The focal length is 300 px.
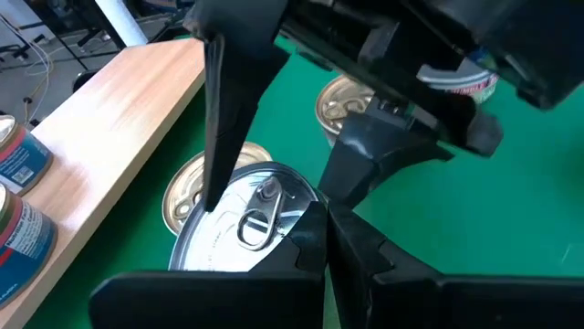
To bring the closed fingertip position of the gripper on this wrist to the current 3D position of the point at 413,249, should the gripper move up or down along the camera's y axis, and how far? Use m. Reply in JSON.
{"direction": "down", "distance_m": 0.033}

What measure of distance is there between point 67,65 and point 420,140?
4.143 meters

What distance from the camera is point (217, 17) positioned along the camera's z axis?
0.279 feet

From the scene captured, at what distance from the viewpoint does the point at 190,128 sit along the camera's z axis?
0.343 metres

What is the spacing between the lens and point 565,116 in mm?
224

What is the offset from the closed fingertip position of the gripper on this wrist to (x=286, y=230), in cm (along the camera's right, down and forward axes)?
(-1.3, 0.6, 0.9)

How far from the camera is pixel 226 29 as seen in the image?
0.285ft

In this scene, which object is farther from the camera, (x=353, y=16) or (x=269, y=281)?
(x=353, y=16)

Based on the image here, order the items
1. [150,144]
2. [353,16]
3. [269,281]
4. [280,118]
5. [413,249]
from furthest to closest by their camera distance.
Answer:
[280,118], [150,144], [413,249], [353,16], [269,281]

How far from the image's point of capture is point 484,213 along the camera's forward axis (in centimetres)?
19.2

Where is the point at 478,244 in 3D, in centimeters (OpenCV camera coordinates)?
(11.4, 4.8, 18.1)

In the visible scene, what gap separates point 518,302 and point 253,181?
0.111 metres

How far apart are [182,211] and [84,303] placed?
0.114 metres

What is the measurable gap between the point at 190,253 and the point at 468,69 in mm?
244

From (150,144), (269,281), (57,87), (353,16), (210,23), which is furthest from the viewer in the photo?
(57,87)

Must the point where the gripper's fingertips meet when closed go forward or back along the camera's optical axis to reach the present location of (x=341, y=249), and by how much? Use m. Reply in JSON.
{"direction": "back", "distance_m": 0.033}

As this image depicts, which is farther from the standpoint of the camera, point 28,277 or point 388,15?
point 28,277

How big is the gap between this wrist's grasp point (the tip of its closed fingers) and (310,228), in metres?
0.026

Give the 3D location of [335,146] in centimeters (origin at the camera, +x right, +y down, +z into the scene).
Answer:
(2.3, -1.1, 16.6)

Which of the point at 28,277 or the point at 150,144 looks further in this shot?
the point at 150,144

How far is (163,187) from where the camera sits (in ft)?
0.949

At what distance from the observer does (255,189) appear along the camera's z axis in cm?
13.3

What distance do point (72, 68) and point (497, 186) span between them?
400.5 centimetres

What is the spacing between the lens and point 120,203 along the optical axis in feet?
0.951

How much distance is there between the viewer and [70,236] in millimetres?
213

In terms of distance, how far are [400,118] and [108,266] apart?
0.253 metres

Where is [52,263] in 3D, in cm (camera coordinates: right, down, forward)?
(-16.6, 6.6, 20.0)
